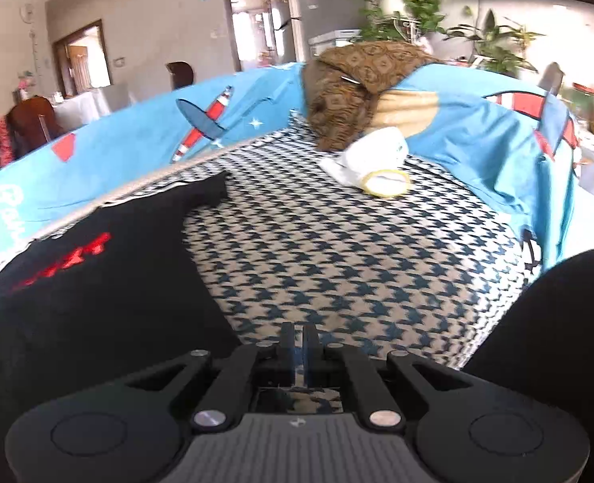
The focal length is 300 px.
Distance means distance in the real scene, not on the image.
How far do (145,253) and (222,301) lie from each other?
0.15 meters

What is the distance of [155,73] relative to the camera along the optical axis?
10.856ft

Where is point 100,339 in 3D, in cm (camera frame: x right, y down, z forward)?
(-19.5, 9.4, 23.7)

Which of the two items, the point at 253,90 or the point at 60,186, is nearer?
the point at 60,186

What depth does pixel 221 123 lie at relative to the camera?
0.63 meters

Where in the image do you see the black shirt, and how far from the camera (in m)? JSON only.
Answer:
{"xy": [93, 302], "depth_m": 0.279}

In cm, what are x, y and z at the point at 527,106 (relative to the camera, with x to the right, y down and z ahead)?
(32.6, -19.9, 29.7)

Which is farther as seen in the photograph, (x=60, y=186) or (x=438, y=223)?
(x=60, y=186)

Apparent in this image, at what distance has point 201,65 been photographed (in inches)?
136.46

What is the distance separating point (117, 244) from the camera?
36.7 centimetres

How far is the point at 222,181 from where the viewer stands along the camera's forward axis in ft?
1.43

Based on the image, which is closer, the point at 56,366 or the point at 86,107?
the point at 56,366

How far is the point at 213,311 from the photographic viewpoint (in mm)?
254

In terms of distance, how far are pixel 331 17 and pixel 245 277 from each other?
228.4 cm

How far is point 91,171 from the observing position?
1.688ft

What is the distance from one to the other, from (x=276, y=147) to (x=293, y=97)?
18.6cm

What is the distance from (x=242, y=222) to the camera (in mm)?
370

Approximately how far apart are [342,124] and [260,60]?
4.54 m
